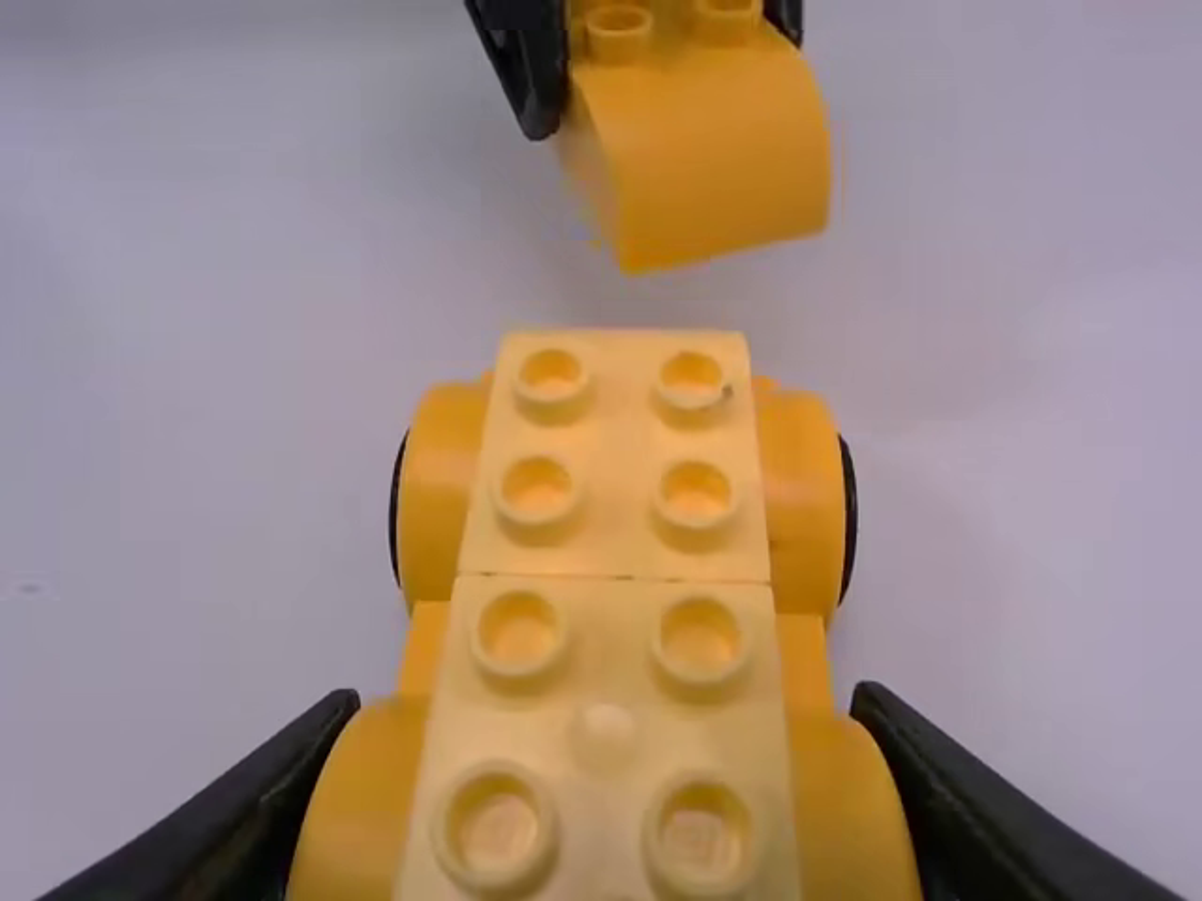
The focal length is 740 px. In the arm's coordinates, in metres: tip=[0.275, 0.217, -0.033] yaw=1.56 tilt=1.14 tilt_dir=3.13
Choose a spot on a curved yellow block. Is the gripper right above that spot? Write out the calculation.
Curved yellow block: pixel (695, 141)
Where the gripper would land: (608, 729)
Gap right in the picture: about 0.012 m
Gap up in the picture: about 0.061 m
Picture right, in the arm's axes = (cos(yaw), sin(yaw)) = (cos(1.56), sin(1.56)) = (0.011, 1.000)
Picture up, in the arm's axes = (-sin(yaw), cos(yaw)) = (-1.000, 0.011)
Move = gap right * picture right + gap up * picture up = 0.012 * (0.011, 1.000) + 0.061 * (-1.000, 0.011) = (-0.061, 0.013) m
Goal = tip + move = (0.275, 0.217) + (-0.061, 0.013) = (0.214, 0.230) m
Distance to move = sqrt((-0.061)^2 + 0.013^2) = 0.062 m
Lined up (within 0.02 m)? 0.062 >= 0.02, so no
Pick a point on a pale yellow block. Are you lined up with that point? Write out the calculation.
Pale yellow block: pixel (607, 746)
Where the gripper would land: (608, 729)
Gap right in the picture: about 0.000 m
Gap up in the picture: about -0.012 m
Picture right, in the arm's axes = (cos(yaw), sin(yaw)) = (cos(1.56), sin(1.56)) = (0.011, 1.000)
Picture up, in the arm's axes = (-sin(yaw), cos(yaw)) = (-1.000, 0.011)
Move = gap right * picture right + gap up * picture up = 0.000 * (0.011, 1.000) + (-0.012) * (-1.000, 0.011) = (0.012, 0.000) m
Goal = tip + move = (0.275, 0.217) + (0.012, 0.000) = (0.287, 0.217) m
Distance to move = sqrt(0.012^2 + 0.000^2) = 0.012 m
Lined up (within 0.02 m)? 0.012 < 0.02, so yes
